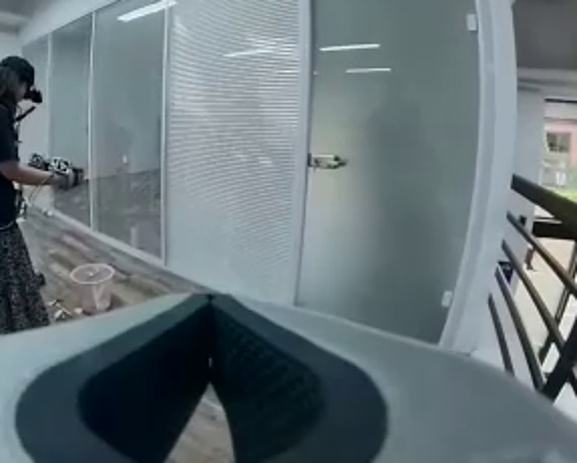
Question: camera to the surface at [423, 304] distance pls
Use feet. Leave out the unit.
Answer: 5.3

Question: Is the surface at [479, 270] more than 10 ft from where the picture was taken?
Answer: No

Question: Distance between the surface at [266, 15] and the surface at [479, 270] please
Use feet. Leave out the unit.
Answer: 5.6

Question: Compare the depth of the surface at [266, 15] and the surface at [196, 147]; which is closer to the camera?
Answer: surface at [266, 15]

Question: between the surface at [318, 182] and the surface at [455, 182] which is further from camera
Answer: surface at [318, 182]

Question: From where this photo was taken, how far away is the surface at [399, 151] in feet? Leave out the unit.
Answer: 4.8

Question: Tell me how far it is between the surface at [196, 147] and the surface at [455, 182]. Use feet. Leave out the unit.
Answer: 4.9

